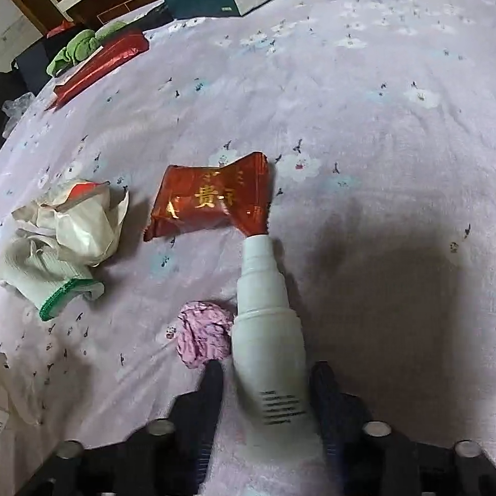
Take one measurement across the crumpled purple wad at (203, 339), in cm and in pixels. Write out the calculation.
Physical size ≈ 3.0 cm
Endpoints: (201, 366), (207, 302)
Apparent size = √((207 - 201)² + (366 - 302)²) = 64 px
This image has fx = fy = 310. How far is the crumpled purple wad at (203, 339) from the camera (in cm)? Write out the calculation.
Depth = focal length × physical size / apparent size = 310 × 3.0 / 64 = 14.5 cm
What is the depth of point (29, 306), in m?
0.206
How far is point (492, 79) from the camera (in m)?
0.153
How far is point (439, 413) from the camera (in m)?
0.111
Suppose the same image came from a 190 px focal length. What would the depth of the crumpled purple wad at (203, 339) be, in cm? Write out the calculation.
Depth = focal length × physical size / apparent size = 190 × 3.0 / 64 = 8.9 cm
